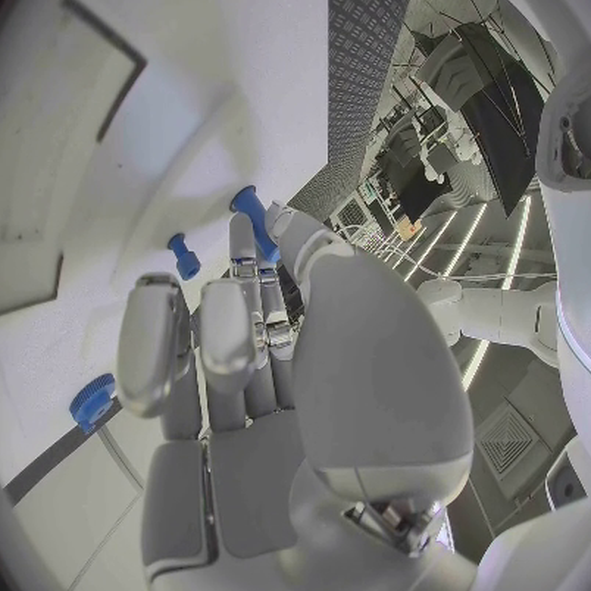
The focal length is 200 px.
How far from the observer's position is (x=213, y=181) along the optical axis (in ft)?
0.30

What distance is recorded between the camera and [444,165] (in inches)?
69.94

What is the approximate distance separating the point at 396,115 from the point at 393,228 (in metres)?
1.78

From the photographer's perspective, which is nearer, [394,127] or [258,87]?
[258,87]

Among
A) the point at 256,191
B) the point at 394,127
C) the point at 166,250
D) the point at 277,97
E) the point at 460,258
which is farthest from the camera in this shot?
the point at 460,258

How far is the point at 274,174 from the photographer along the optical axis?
0.13 meters

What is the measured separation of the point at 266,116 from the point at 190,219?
0.201ft

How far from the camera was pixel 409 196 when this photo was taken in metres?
2.50

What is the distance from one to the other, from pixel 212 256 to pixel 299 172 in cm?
9.6

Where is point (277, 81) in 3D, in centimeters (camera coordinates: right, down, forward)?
(-0.9, -7.3, 6.5)

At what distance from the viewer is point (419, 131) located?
62.33 inches

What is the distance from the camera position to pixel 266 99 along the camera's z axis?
7.1 centimetres

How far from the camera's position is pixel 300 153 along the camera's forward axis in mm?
135

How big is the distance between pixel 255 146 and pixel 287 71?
0.04 metres

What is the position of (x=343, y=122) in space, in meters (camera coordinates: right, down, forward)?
(0.042, -0.127, 0.151)

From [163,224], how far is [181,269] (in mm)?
24

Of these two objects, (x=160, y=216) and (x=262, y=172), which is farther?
(x=262, y=172)

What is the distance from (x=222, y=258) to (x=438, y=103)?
102.41 inches

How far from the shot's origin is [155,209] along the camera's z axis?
0.07 meters

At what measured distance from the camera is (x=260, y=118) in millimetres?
78

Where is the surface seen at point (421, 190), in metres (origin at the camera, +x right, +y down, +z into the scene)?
(1.914, -1.298, 2.482)

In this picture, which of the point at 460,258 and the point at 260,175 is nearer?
the point at 260,175

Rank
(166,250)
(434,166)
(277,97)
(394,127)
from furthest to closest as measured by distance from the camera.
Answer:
(434,166)
(394,127)
(166,250)
(277,97)
